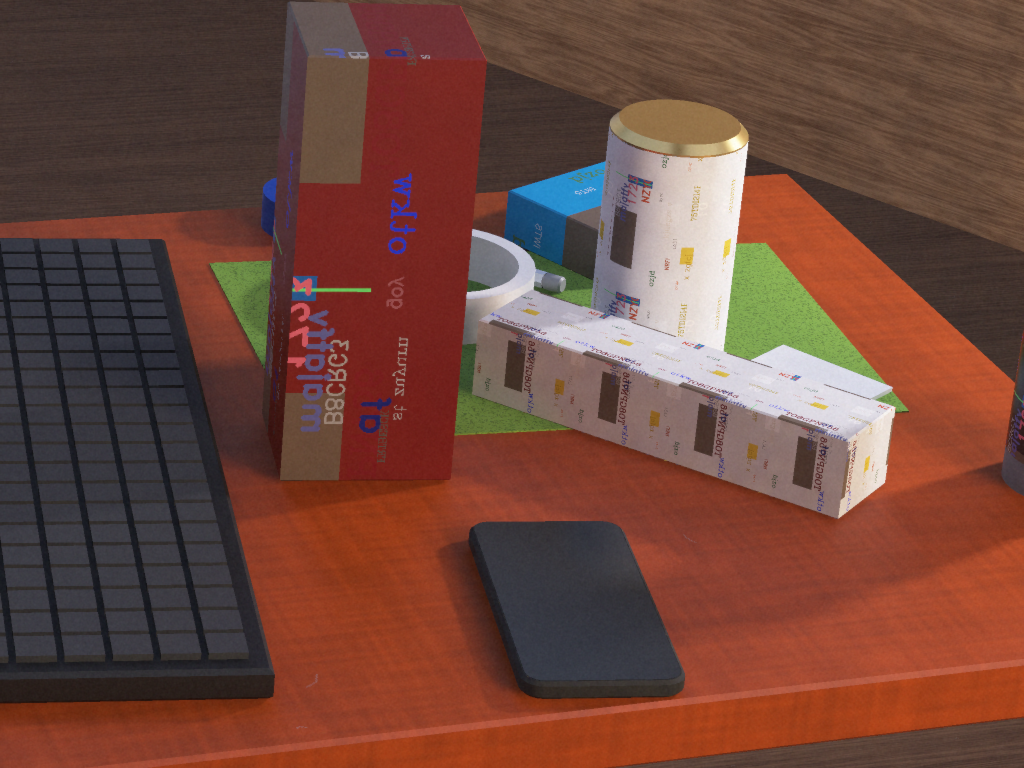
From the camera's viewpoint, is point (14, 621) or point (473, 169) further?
point (473, 169)

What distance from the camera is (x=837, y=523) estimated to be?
1.680 meters

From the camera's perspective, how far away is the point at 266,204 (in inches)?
75.61

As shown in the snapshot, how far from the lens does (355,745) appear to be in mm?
1476

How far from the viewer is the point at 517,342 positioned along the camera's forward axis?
174.3 centimetres

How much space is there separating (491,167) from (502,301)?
2675mm

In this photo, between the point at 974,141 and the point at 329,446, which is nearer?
the point at 329,446

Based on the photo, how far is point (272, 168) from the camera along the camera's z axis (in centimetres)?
442.4

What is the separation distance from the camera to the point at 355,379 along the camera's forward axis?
65.13 inches

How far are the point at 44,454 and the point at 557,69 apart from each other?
3.148m

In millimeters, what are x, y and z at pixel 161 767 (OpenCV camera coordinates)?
(-135, 148, 1448)

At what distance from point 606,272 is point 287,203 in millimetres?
204

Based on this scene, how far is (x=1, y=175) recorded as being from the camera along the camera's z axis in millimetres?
4335

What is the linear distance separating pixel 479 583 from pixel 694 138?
27.2 cm

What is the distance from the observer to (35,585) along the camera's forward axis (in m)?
1.530

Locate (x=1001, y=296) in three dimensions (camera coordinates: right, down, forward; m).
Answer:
(0.555, -0.099, 4.261)

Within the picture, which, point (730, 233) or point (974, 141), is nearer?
point (730, 233)
